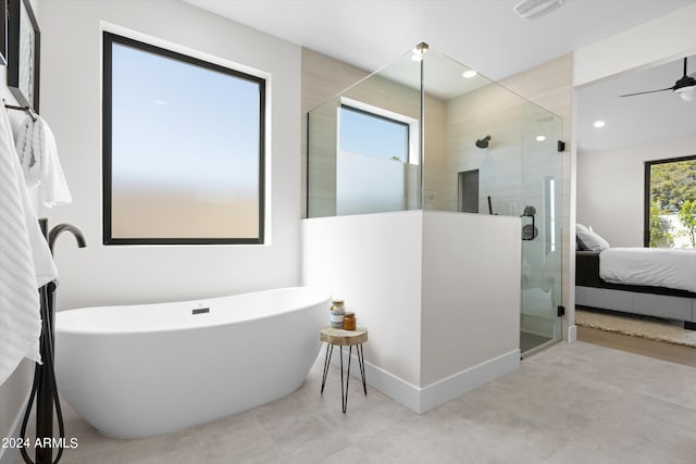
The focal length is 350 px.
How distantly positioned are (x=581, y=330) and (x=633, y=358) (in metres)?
0.78

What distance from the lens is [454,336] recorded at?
2.12m

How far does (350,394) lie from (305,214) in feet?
5.03

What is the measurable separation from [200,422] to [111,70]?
2.29 meters

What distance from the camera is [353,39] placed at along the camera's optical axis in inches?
114

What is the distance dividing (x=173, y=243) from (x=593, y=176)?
7.14 meters

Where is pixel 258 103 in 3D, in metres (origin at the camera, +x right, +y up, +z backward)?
(-0.77, 1.10, -3.00)

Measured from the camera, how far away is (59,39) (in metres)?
2.07

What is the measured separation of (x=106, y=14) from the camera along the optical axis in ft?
7.28

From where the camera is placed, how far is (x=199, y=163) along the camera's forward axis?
2725 millimetres

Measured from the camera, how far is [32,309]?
73 centimetres

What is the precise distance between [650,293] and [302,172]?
4001mm

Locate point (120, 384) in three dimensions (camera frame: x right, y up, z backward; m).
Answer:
(-1.00, -0.67, -1.54)

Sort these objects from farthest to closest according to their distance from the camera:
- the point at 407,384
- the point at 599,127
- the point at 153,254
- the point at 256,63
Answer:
the point at 599,127, the point at 256,63, the point at 153,254, the point at 407,384

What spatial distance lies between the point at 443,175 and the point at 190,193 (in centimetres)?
187

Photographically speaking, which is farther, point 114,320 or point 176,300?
point 176,300

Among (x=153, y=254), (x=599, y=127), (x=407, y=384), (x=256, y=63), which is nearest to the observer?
(x=407, y=384)

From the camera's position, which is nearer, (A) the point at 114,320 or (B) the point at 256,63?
(A) the point at 114,320

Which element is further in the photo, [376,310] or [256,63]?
[256,63]

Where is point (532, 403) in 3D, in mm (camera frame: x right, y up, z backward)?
(1074, -1001, -2039)

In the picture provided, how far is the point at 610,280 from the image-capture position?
420 cm

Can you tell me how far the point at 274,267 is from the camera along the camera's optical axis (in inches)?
115

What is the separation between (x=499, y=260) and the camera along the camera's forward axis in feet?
8.00
